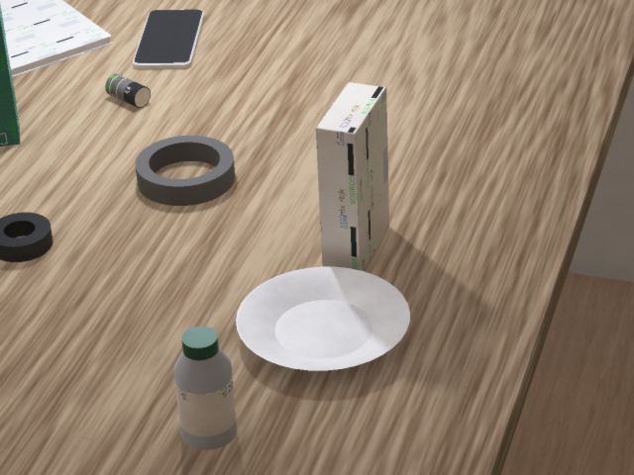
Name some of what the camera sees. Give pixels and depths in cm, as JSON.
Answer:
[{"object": "battery", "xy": [128, 90], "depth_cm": 193.2}, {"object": "plate", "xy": [323, 319], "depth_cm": 158.2}]

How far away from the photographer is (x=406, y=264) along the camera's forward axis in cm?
165.7

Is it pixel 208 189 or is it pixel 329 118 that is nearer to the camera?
pixel 329 118

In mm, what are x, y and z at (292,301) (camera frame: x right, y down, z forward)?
(-23, 61, 1603)

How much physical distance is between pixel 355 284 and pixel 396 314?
0.211 feet

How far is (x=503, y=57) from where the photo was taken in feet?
6.58

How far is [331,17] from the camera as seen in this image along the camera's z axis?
2.12 meters

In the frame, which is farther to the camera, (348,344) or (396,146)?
(396,146)

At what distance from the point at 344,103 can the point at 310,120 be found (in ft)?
0.99

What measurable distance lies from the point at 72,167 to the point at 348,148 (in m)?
0.40

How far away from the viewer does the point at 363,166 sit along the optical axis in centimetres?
159.5

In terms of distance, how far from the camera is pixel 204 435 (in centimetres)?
143.1

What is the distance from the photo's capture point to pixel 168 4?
2.17 meters

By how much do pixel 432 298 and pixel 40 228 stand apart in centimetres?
40.7

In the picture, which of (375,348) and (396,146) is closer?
(375,348)

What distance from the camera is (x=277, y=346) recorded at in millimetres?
1544

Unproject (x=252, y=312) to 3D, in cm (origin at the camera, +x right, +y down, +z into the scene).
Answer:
(-6.1, 7.0, 157.8)

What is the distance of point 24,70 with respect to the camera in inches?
79.71
